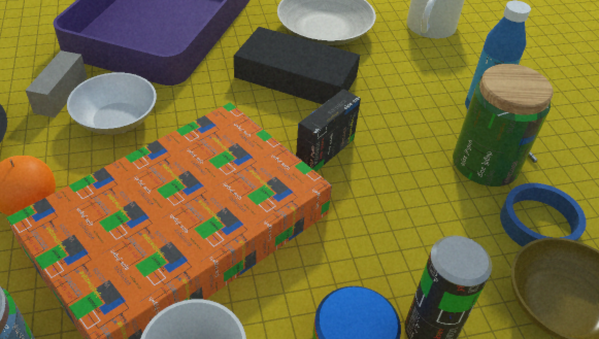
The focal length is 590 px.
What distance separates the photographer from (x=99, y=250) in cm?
59.6

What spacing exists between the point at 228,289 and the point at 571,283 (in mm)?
379

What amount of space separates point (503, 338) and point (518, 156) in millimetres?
223

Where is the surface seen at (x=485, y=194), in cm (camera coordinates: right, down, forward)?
(23.5, 3.1, 75.1)

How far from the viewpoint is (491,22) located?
3.388 ft

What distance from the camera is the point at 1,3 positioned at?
0.997 m

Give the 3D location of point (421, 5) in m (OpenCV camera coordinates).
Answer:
(0.199, -0.268, 0.960)

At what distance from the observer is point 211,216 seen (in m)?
0.634

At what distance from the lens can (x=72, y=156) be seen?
0.757 m

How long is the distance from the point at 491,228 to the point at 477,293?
0.698 feet

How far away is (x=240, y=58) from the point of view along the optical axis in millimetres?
856

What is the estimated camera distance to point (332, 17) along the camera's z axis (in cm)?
101.2

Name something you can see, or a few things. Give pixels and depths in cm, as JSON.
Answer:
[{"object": "bin", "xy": [156, 13], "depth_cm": 99.3}]

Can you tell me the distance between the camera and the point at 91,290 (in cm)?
56.4
